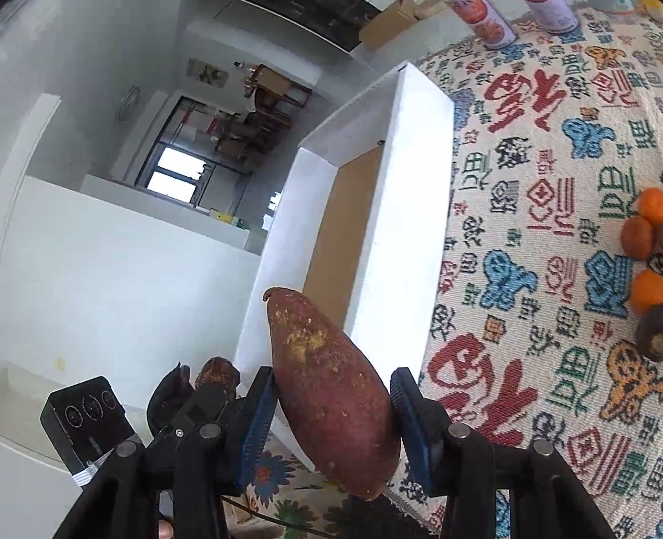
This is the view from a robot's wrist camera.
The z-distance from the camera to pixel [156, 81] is 3.69 m.
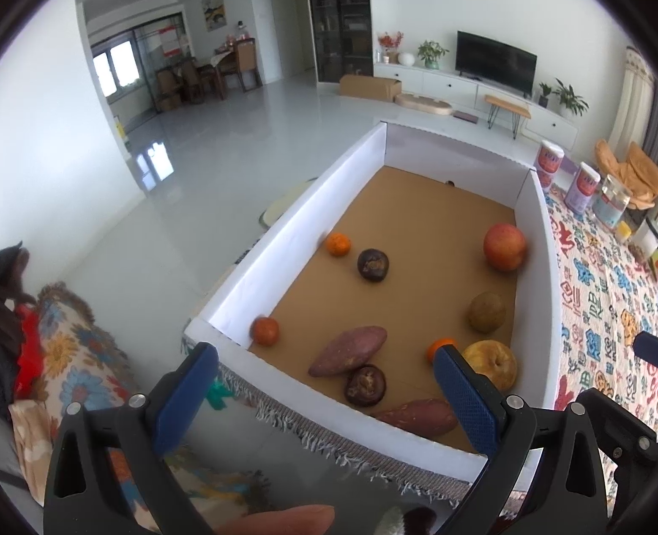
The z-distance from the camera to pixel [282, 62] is 3.24 m.
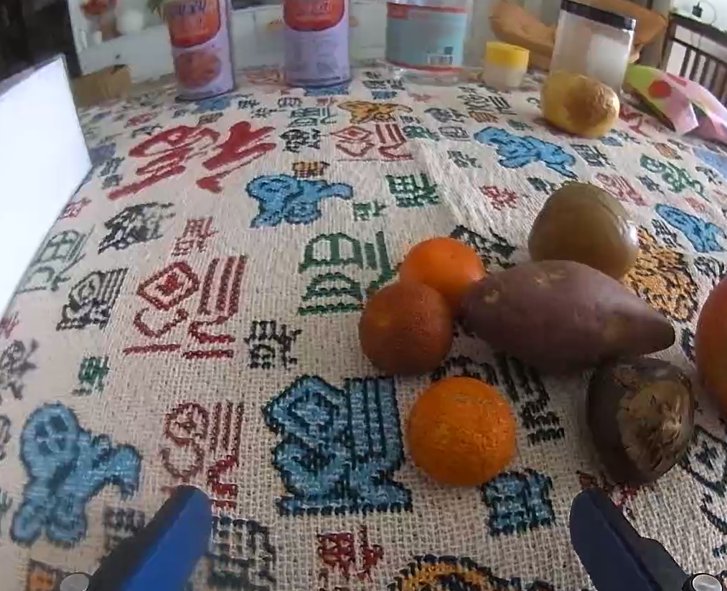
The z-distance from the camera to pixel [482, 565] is 0.10 m.
